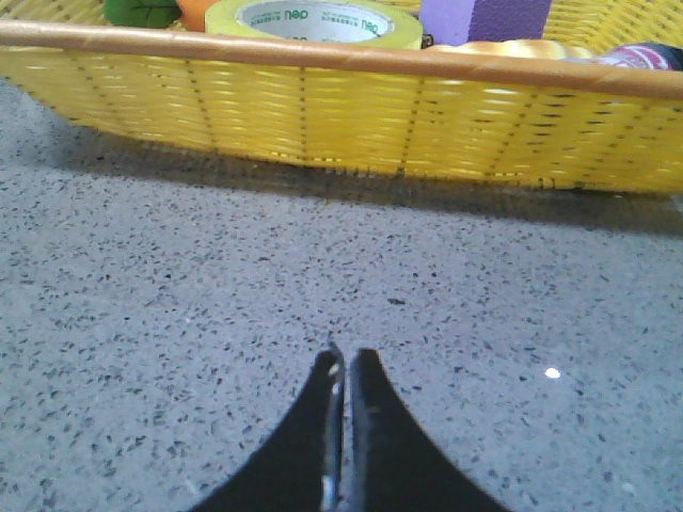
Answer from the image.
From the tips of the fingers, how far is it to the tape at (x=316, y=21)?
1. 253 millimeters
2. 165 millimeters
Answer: 1
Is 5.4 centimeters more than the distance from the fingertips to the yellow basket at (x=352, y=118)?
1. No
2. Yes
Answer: 1
